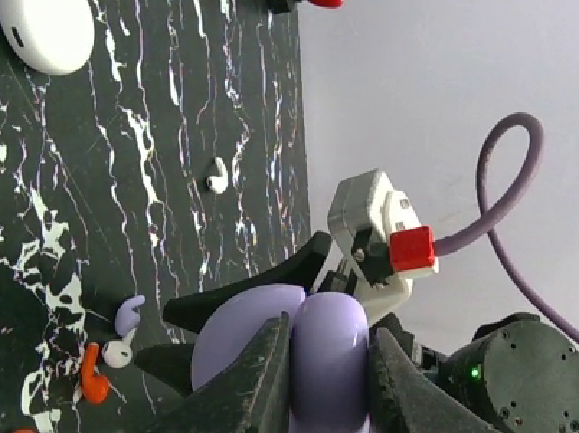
<question>Does the spot at (562, 351) appear closer to the camera than the spot at (560, 5) in this picture?</question>
<answer>Yep</answer>
<question>Estimate the depth separation of the spot at (476, 121) relative to the spot at (5, 304). In centimeters, please. Digits only.</question>
<answer>45.6</answer>
<question>Give the depth of the spot at (221, 25) relative to the camera. In centimeters, please. Digits only.</question>
<answer>49.3</answer>
